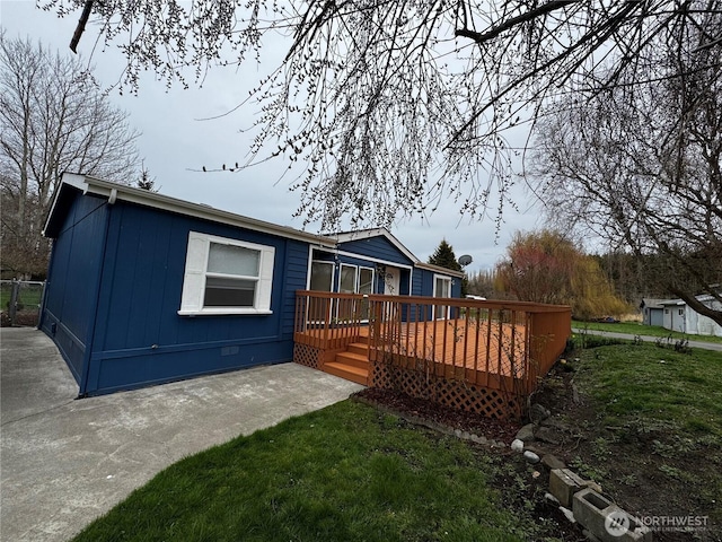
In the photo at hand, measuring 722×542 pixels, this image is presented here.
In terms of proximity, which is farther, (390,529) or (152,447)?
(152,447)

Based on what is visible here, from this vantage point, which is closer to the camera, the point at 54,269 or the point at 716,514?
the point at 716,514

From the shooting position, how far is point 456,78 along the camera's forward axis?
229 centimetres

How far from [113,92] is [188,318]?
368 centimetres

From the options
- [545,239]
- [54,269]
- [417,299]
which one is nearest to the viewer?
[417,299]

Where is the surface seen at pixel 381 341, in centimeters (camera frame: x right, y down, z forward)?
(34, 116, 491)

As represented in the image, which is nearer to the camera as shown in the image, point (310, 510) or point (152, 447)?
point (310, 510)

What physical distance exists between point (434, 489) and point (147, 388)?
4.28 meters

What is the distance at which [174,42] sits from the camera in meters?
2.06

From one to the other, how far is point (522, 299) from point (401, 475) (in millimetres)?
13206

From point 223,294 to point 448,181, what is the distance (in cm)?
459

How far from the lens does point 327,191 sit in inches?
89.3

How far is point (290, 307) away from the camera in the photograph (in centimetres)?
654

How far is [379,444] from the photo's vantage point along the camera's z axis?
315 cm

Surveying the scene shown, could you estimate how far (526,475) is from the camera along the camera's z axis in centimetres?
266

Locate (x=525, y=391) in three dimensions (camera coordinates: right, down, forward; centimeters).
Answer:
(200, 147, 365)

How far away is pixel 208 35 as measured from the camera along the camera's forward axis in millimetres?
2008

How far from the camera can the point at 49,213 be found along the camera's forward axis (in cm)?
793

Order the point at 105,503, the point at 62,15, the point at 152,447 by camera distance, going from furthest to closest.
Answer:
the point at 152,447, the point at 105,503, the point at 62,15

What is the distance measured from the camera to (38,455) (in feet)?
8.77

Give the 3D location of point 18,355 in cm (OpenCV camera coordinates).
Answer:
(-688, 169, 600)

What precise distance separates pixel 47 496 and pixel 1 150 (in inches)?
678

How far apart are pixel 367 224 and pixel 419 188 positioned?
1.67ft
